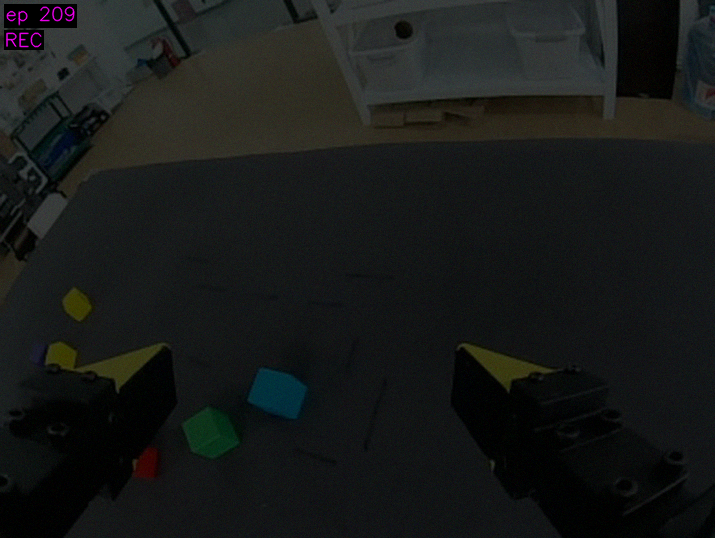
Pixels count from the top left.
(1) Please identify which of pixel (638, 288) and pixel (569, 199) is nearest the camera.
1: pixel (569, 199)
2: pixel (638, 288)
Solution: 2
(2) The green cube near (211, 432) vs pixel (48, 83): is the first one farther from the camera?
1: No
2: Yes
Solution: 1
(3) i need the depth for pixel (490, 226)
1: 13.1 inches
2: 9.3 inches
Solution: 1
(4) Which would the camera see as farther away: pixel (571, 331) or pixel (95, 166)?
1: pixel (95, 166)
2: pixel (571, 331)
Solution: 1
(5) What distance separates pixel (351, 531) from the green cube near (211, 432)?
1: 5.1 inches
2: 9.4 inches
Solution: 1
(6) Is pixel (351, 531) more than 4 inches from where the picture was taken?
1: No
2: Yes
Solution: 2
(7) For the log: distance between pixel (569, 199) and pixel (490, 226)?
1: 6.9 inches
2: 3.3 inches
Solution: 2
